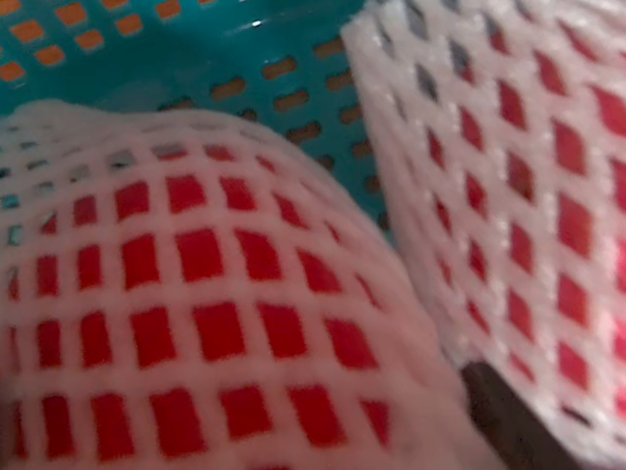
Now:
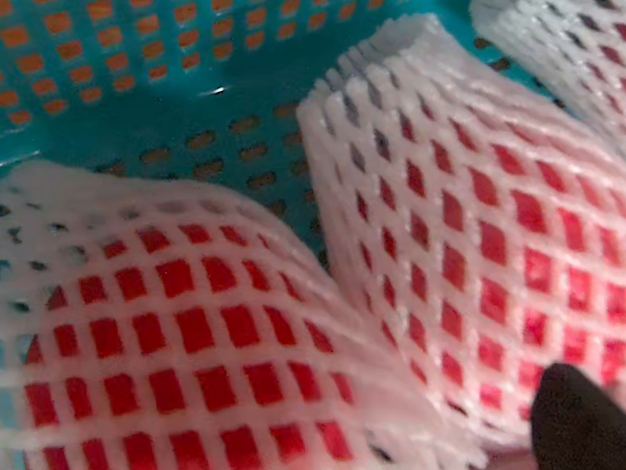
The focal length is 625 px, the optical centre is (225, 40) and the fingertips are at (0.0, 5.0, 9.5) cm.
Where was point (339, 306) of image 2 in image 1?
[397, 290]
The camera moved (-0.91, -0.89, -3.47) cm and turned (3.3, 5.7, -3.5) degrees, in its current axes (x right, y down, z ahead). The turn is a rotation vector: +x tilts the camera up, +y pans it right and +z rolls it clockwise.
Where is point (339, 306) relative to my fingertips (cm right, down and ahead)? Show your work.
Match in image 1: (397, 290)
Lens distortion: small, but non-square pixels can throw off triangulation
Estimated depth ~ 13.8 cm
Right of the camera ~ 2.5 cm
Down from the camera ~ 5.5 cm
Offset = (right, down, depth) - fingertips = (2.5, 5.5, 13.8) - (0.0, 5.0, 9.5) = (2.5, 0.5, 4.3) cm
Between the fingers? no
